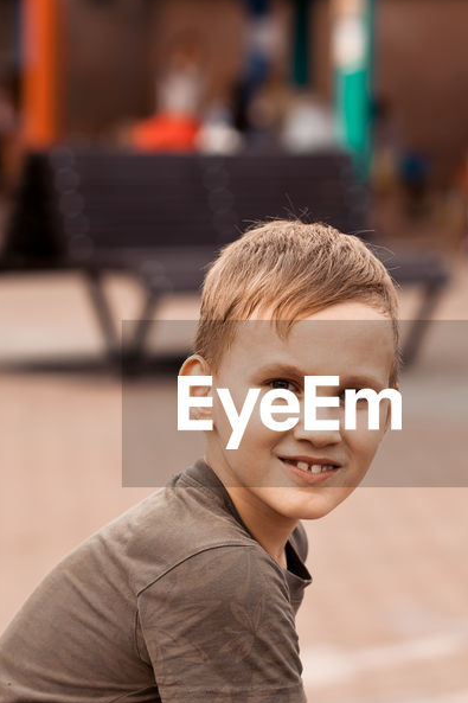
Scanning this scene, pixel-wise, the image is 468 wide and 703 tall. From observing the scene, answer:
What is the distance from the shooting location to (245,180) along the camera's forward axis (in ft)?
47.2

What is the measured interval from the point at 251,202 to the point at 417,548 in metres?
6.23

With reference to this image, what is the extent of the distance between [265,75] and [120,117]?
40.3 feet

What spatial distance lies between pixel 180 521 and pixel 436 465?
793 cm

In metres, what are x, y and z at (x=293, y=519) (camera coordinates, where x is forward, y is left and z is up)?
(2.01, -0.05, -0.15)

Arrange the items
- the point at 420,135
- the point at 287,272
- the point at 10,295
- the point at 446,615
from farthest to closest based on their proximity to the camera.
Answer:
the point at 420,135
the point at 10,295
the point at 446,615
the point at 287,272

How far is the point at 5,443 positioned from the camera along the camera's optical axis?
1061 centimetres

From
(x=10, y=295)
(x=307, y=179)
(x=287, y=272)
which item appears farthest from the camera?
(x=10, y=295)

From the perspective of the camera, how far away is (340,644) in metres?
6.77

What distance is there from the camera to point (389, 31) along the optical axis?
1677 inches

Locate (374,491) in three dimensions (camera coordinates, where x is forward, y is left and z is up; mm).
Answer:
(10542, -640, -635)

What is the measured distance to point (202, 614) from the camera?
6.38ft

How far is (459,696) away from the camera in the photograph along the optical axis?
6.20 metres

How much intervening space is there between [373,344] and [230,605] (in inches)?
9.8

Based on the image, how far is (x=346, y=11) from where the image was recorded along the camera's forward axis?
24.9m

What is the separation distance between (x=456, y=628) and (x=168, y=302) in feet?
31.9

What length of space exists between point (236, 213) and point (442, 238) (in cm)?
1398

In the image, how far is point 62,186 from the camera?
1359 cm

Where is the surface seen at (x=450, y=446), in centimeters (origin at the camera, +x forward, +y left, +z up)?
(1039, -97, -42)

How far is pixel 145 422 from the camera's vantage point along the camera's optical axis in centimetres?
212

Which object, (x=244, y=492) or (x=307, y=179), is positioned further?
(x=307, y=179)

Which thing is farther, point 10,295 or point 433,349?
point 10,295
